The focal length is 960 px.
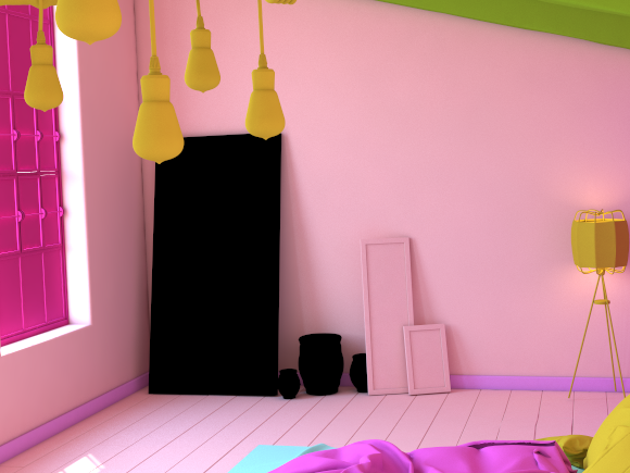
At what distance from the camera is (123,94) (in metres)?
8.36

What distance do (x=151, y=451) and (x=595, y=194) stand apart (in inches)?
155

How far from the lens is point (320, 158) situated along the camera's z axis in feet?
27.0

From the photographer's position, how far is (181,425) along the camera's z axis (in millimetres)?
7290

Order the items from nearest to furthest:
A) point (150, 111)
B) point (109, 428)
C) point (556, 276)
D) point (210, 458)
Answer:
point (150, 111), point (210, 458), point (109, 428), point (556, 276)

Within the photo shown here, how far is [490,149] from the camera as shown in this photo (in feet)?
25.7

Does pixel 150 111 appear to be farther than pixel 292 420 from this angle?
No

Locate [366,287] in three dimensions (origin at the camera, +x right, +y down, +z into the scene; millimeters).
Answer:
(429, 422, 8000)

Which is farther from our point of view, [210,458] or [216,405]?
[216,405]

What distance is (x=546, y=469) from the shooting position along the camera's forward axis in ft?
15.7

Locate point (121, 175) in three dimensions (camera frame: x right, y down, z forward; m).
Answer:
(-1.66, -0.52, 8.30)

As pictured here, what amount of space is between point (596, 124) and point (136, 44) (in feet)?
13.3

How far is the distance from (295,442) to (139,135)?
5.10 m

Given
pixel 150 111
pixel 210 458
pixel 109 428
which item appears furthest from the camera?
pixel 109 428

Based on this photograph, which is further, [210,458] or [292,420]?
[292,420]

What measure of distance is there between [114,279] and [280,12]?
2674 mm

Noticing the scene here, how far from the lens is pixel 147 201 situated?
8.70 m

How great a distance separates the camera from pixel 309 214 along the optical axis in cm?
830

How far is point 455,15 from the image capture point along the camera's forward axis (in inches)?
308

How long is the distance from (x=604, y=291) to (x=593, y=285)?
0.29m

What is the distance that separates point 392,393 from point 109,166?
9.89 feet

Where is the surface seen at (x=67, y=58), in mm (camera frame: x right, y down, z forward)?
(-1956, -1412, 7644)

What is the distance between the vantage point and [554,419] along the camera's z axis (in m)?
7.01
